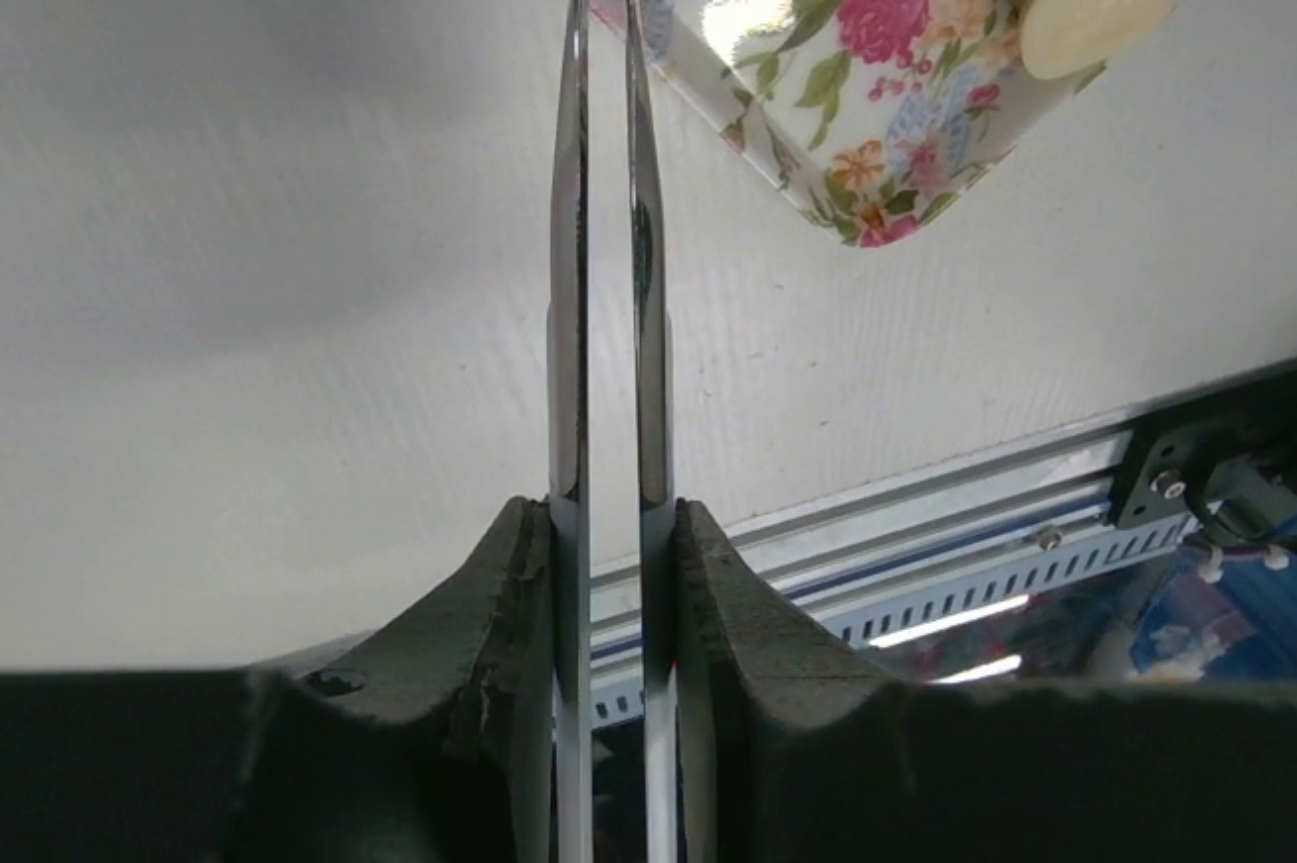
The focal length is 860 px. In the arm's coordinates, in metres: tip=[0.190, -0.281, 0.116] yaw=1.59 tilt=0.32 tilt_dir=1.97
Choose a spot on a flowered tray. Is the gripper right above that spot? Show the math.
Flowered tray: at (848, 70)
Spot straight below the gripper: (516, 227)
Offset right in the picture ≈ 0.083 m
Offset up in the picture ≈ 0.031 m
Picture right, in the arm's axes = (cos(yaw), sin(yaw)) = (cos(1.59), sin(1.59)) = (-0.019, 1.000)
Picture up, in the arm's axes = (-sin(yaw), cos(yaw)) = (-1.000, -0.019)
Move = offset right × picture right + offset up × picture up = 0.083 × (-0.019, 1.000) + 0.031 × (-1.000, -0.019) = (-0.033, 0.082) m
Goal = tip + move = (0.190, -0.281) + (-0.033, 0.082) = (0.157, -0.199) m
Distance to move = √((-0.033)² + 0.082²) = 0.088 m
Lined up (within 0.02 m)? 0.088 ≥ 0.02, so no
